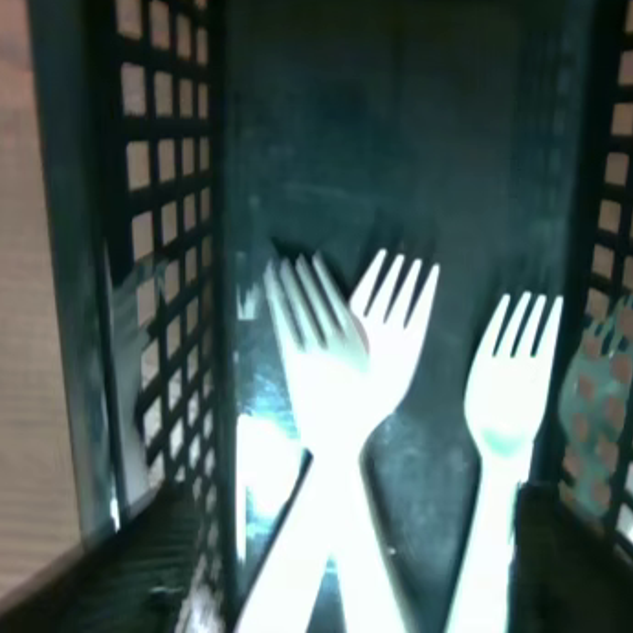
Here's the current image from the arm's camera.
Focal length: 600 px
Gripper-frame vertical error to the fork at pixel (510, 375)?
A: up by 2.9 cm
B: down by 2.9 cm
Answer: B
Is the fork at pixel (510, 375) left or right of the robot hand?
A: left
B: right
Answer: B
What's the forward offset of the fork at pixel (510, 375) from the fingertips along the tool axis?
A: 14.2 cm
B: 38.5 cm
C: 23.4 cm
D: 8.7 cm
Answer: D
